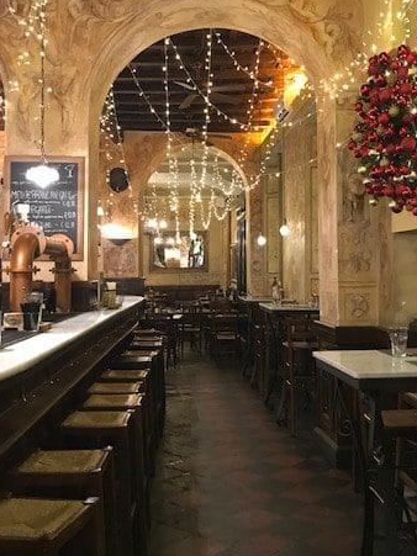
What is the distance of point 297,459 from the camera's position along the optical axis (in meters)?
5.14

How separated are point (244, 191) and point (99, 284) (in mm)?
9119

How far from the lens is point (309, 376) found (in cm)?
641

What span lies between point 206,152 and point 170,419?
8.79 m

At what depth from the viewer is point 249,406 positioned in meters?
7.24

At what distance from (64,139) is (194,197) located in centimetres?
1477

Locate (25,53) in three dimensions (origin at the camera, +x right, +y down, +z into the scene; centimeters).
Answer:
(-158, -193, 557)

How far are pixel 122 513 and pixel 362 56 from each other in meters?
4.29

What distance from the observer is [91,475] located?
2.33 meters

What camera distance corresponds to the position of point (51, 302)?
17.4 ft

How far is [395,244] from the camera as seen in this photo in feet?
17.0

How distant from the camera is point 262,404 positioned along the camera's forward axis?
23.9 feet

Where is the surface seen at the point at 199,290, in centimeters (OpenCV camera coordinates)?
(-27, 35, 1910)

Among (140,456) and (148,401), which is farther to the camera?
(148,401)

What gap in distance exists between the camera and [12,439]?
7.80ft

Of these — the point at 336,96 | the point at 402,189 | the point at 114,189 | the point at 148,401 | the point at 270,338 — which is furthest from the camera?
the point at 114,189

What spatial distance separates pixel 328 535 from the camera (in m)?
3.63

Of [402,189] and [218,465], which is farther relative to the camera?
[218,465]

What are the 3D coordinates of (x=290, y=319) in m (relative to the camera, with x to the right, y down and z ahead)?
(0.88, 0.45, 7.03)

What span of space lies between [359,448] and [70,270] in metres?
3.10

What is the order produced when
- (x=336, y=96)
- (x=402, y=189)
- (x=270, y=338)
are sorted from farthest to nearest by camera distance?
(x=270, y=338) > (x=336, y=96) > (x=402, y=189)

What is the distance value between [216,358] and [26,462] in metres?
8.42

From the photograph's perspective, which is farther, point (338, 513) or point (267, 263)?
point (267, 263)
